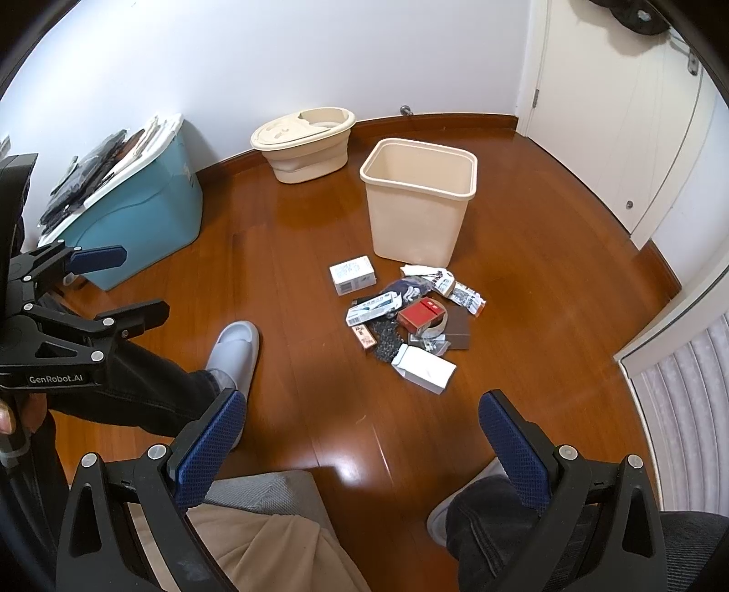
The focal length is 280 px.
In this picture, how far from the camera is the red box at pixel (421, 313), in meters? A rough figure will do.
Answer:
0.53 meters
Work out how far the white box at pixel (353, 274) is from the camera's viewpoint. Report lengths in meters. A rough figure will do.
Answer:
0.62 meters
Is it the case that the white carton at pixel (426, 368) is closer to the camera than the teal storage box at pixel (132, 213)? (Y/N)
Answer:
Y
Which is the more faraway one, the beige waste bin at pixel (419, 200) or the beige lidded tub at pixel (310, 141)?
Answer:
The beige lidded tub
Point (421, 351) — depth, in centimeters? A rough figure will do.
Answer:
52 centimeters
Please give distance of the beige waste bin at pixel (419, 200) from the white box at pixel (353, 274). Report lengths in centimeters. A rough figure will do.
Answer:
22 centimeters
